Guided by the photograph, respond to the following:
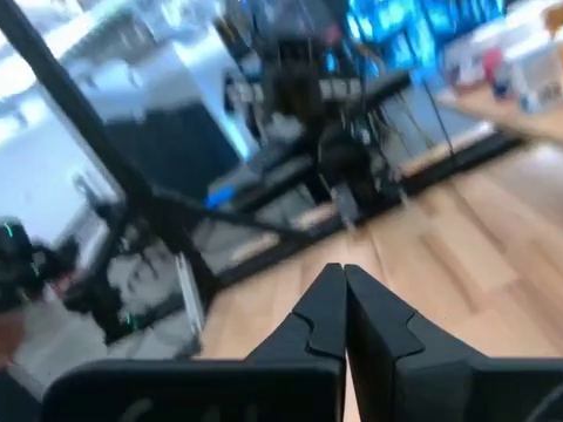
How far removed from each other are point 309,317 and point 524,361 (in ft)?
0.139

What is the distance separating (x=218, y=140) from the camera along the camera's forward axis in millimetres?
3534

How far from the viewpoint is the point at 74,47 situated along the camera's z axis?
333.4 centimetres

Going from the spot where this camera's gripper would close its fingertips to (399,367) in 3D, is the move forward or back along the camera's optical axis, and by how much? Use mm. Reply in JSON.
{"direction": "back", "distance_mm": 49}

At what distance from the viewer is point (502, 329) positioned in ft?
1.109

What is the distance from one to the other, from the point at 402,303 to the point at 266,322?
52.8 centimetres

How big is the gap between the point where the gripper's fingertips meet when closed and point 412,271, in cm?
41.9

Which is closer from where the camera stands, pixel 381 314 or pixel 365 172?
pixel 381 314

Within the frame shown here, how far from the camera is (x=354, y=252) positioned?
24.43 inches

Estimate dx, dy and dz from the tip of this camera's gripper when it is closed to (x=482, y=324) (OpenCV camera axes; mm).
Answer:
(178, 91, 248)

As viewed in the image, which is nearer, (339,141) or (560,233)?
(560,233)

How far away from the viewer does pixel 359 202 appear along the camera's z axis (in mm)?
693

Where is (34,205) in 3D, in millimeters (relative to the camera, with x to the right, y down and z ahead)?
(-2194, -48, 3560)

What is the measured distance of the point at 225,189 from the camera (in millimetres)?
1234

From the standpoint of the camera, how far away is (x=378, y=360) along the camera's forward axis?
7.0 cm

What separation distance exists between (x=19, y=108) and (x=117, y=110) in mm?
801

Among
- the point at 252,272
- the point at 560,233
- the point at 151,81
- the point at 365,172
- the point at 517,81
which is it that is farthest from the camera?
the point at 151,81

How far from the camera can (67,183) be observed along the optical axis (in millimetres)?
3547

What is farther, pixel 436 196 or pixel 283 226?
pixel 283 226

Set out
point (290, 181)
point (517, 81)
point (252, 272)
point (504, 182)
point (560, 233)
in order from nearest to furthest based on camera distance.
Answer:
point (517, 81) → point (560, 233) → point (504, 182) → point (252, 272) → point (290, 181)

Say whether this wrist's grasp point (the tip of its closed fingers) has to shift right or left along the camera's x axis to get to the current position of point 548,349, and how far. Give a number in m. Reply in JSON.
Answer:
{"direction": "right", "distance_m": 0.203}

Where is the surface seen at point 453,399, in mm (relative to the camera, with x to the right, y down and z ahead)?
(20, 22, 42)

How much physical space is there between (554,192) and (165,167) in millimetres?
3404

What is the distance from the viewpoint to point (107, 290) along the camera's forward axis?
819 mm

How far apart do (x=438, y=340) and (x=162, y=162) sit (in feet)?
12.062

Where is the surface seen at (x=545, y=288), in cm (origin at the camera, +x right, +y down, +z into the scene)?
(25.7, 7.6, 34.9)

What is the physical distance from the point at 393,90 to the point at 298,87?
0.703m
